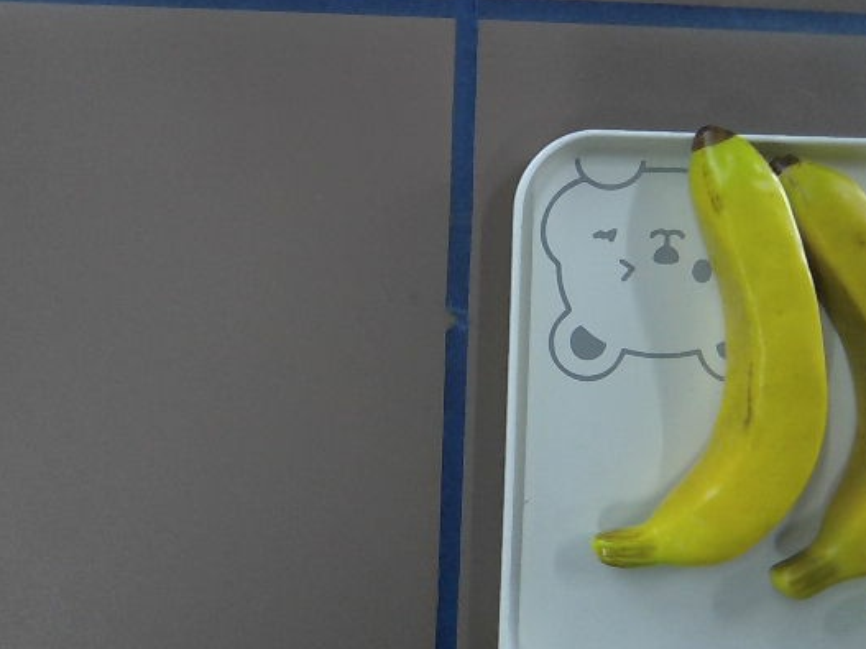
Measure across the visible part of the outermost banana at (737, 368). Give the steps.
True size ≈ 16.2 cm
Edge pixels: (689, 564), (782, 192)
Apparent size = √((782 − 689)² + (564 − 192)²) = 383 px
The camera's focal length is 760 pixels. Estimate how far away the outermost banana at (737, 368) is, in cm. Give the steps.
Distance = focal length × true size ÷ apparent size = 760 × 16.2 ÷ 383 = 32.1 cm
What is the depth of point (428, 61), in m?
0.330
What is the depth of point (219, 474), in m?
0.340
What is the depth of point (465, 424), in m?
0.343
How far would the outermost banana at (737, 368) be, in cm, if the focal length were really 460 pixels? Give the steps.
Distance = focal length × true size ÷ apparent size = 460 × 16.2 ÷ 383 = 19.5 cm
